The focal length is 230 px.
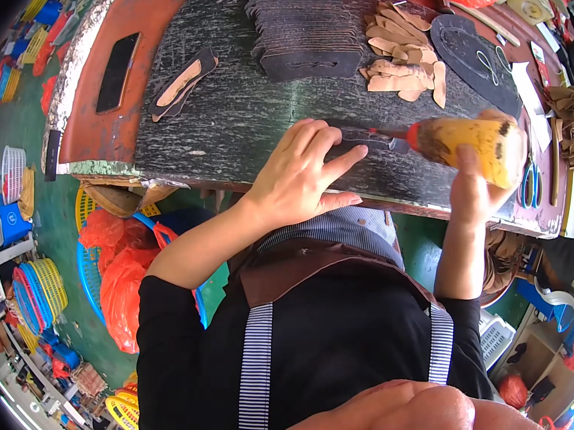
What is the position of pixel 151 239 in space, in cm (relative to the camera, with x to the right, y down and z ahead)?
(-39.1, 6.7, 57.9)

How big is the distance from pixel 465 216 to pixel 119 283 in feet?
2.43

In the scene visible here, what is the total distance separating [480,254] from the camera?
219mm

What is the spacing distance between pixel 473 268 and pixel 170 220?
129.2cm

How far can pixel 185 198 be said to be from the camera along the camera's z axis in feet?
3.53

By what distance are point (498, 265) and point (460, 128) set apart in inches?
40.40

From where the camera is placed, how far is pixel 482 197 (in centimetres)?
14.3

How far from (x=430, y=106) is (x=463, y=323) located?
11.96 inches

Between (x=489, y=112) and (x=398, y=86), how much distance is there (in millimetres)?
155

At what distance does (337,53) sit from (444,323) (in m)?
0.33

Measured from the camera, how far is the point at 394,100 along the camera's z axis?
25.9 centimetres

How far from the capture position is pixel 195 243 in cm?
27.0

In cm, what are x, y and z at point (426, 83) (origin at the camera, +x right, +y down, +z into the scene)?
(19.1, -18.8, 24.1)

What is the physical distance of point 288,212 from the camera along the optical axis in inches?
10.32

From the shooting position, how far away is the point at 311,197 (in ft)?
0.83

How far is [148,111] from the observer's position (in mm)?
274

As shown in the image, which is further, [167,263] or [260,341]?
[167,263]

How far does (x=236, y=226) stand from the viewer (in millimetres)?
268

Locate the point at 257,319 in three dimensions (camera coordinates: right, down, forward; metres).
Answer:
(-0.031, 0.102, 0.209)
